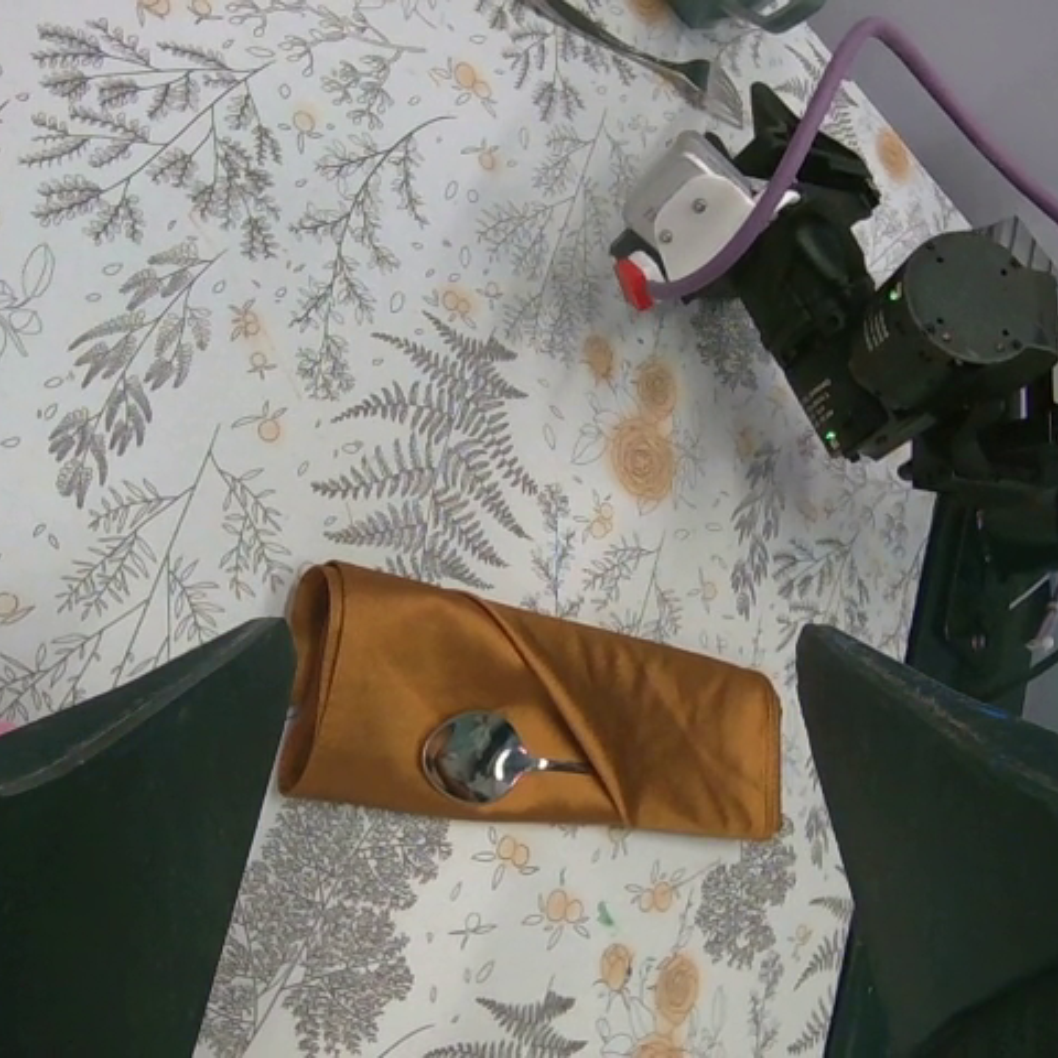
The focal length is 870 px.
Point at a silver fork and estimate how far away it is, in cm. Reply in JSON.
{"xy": [695, 78], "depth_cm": 50.7}
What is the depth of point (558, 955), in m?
0.368
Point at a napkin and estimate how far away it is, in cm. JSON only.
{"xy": [677, 728], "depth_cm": 40.2}
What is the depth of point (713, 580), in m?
0.455
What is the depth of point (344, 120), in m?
0.369
